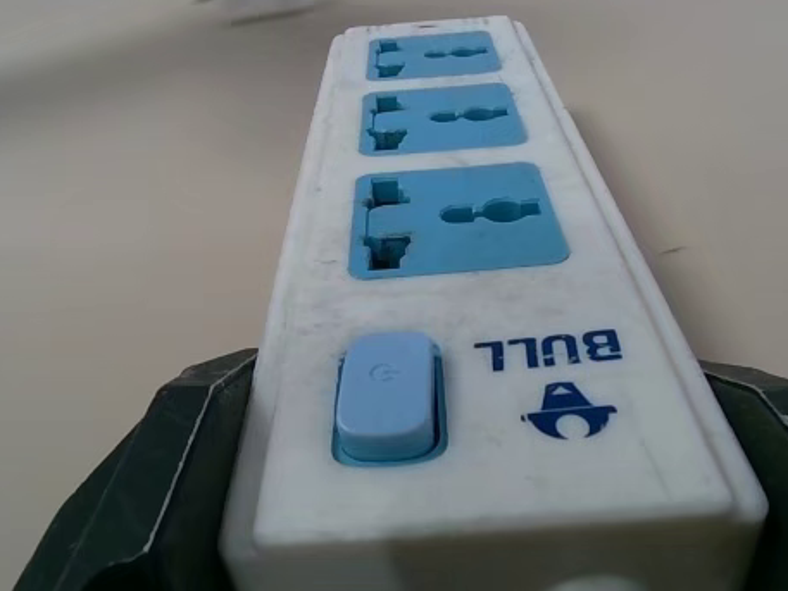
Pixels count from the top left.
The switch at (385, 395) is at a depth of 7.3 centimetres.
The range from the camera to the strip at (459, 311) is 8.8 centimetres.
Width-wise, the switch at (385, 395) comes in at 1.2 centimetres.
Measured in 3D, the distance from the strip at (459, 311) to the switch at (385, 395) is 1.9 centimetres.
